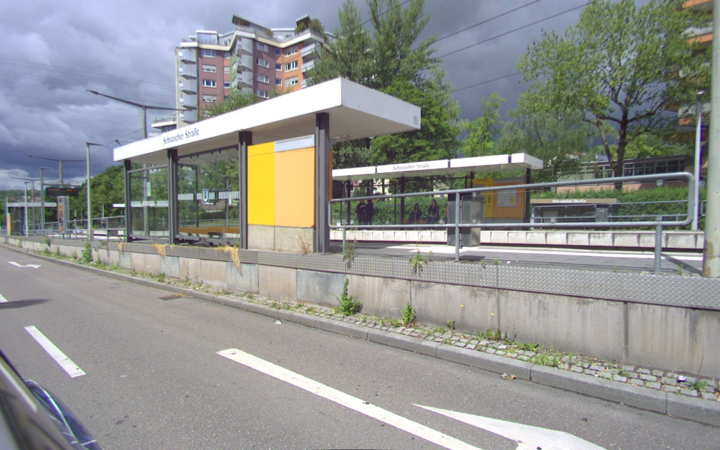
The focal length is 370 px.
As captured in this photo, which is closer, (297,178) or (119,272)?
(297,178)

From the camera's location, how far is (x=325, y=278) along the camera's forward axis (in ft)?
20.2

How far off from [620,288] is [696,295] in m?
0.53

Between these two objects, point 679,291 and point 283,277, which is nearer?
point 679,291

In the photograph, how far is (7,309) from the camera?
713cm

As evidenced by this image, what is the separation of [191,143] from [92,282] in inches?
208

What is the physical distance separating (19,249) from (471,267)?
119 ft

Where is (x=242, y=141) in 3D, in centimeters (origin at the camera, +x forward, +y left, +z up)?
(776, 233, 167)

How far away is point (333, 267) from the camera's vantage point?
19.6ft

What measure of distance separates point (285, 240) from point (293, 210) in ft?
1.84

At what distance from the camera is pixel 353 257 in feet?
18.8

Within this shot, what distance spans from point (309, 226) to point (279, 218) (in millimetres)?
826

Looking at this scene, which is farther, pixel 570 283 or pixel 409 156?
pixel 409 156

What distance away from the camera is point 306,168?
644 cm

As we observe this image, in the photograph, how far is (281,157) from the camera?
693 centimetres

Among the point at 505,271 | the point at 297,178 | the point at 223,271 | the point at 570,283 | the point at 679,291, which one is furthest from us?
the point at 223,271

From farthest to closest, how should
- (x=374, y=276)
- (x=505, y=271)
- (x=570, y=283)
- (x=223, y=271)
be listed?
(x=223, y=271) → (x=374, y=276) → (x=505, y=271) → (x=570, y=283)

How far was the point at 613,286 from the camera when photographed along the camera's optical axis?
3538mm

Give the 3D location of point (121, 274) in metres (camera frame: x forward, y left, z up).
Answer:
(11.31, 7.05, -1.50)

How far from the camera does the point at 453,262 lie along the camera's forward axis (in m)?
4.62

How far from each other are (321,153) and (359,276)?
2.10m

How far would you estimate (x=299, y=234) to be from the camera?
21.6 ft

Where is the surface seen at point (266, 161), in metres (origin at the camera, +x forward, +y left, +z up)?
(7.20, 1.69, 1.17)
